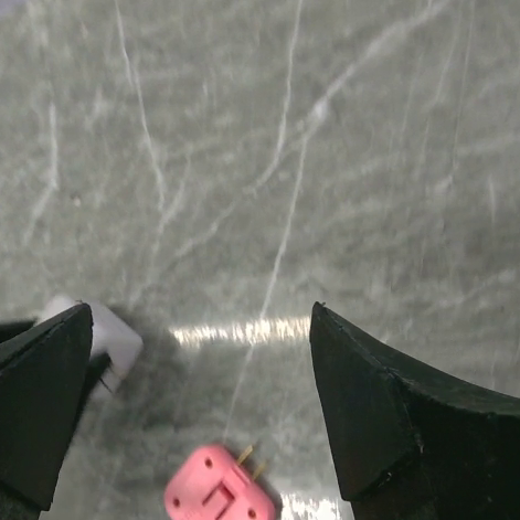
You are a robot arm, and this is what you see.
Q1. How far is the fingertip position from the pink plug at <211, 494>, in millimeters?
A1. ~184mm.

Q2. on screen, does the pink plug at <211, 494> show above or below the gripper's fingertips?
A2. Below.

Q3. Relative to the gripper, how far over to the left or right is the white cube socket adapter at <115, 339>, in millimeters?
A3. Left by 65mm.

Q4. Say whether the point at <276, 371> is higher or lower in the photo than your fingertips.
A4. Lower.

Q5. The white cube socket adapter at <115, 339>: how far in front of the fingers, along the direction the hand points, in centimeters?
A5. ~7.5cm.

